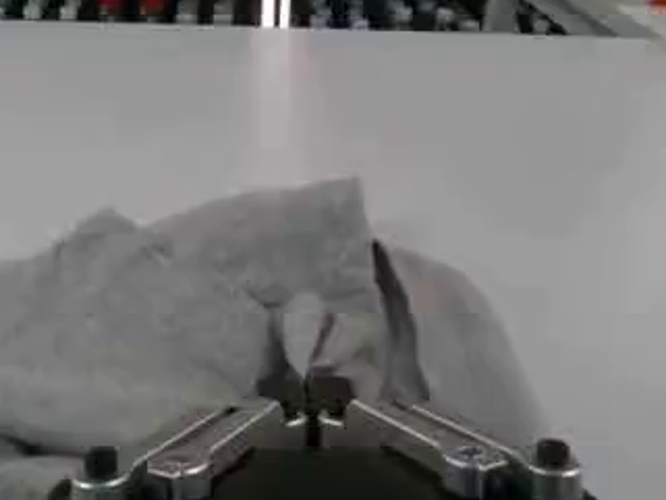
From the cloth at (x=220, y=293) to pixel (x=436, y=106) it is 257 mm.
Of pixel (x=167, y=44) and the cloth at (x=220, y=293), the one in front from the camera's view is the cloth at (x=220, y=293).
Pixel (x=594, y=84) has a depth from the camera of 518 mm.
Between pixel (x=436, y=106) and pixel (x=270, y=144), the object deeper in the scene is pixel (x=436, y=106).
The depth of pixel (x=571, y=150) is 422 mm.
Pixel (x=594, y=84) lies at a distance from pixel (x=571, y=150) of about 126 mm.
